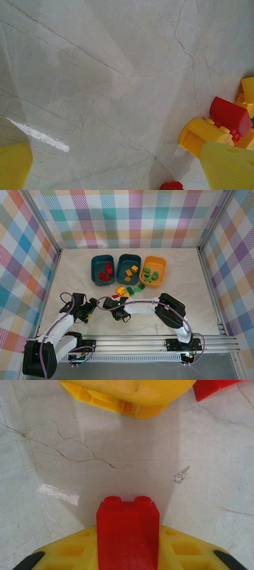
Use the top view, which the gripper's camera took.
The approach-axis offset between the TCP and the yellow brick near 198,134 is 6.0 cm.
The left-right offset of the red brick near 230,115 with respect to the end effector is 11.9 cm right.
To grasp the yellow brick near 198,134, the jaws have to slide right.
